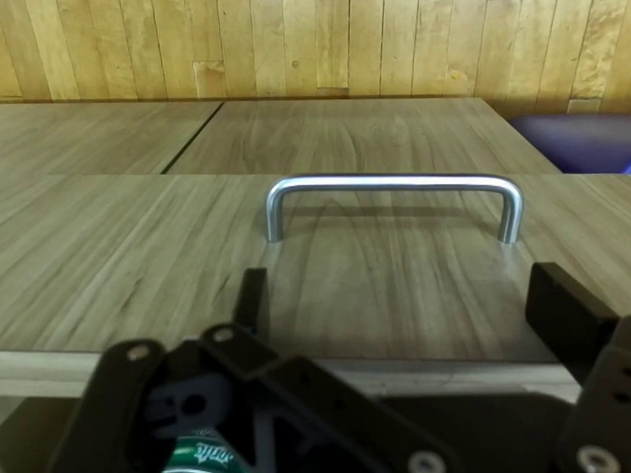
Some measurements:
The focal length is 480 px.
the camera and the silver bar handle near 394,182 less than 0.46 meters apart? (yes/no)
yes

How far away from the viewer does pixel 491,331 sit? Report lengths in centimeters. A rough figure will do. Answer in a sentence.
The estimated depth of pixel 491,331 from the camera is 16 centimeters.

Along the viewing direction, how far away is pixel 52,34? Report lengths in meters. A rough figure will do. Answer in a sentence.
From the lens, pixel 52,34 is about 0.89 meters away.

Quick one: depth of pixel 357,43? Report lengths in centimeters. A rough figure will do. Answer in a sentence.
The estimated depth of pixel 357,43 from the camera is 88 centimeters.

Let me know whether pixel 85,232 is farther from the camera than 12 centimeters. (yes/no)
yes

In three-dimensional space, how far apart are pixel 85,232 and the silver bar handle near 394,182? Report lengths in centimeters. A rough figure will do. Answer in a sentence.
Measured point to point, pixel 85,232 and the silver bar handle near 394,182 are 14 centimeters apart.

